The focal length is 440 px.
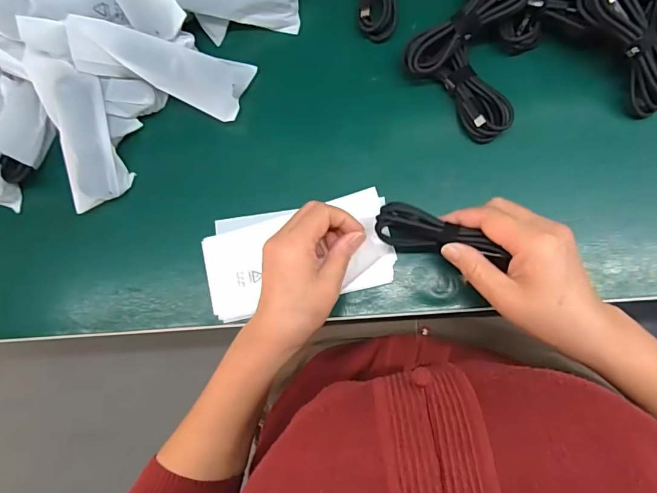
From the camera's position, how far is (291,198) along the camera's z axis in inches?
16.88

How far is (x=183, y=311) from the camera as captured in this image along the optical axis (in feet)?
1.342

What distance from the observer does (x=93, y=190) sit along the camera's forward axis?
415mm

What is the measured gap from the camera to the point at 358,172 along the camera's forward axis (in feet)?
1.371

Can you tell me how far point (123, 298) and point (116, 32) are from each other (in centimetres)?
23.9

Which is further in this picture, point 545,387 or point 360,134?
point 360,134

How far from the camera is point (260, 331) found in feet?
1.100

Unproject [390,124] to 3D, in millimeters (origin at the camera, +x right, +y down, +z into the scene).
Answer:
(59, -114, 413)

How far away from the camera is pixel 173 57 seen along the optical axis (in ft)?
1.312

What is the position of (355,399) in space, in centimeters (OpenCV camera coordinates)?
(1.6, 8.9, 25.1)

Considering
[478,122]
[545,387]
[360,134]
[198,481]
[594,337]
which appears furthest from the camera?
[360,134]

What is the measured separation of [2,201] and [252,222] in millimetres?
254

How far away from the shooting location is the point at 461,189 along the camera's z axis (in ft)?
1.293

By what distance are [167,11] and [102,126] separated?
121 mm

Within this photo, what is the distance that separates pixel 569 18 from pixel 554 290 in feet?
0.748

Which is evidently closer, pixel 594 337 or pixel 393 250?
pixel 594 337

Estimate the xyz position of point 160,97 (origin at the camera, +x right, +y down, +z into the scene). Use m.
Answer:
(-0.165, -0.145, 0.433)

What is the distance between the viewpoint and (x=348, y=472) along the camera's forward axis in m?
0.214

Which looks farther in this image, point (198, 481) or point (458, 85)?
point (458, 85)

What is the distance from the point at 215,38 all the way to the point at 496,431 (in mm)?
421

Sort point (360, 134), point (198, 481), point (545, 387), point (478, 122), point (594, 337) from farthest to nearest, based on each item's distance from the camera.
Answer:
1. point (360, 134)
2. point (478, 122)
3. point (198, 481)
4. point (594, 337)
5. point (545, 387)

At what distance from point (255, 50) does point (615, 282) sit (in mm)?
391

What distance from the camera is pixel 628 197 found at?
0.374m
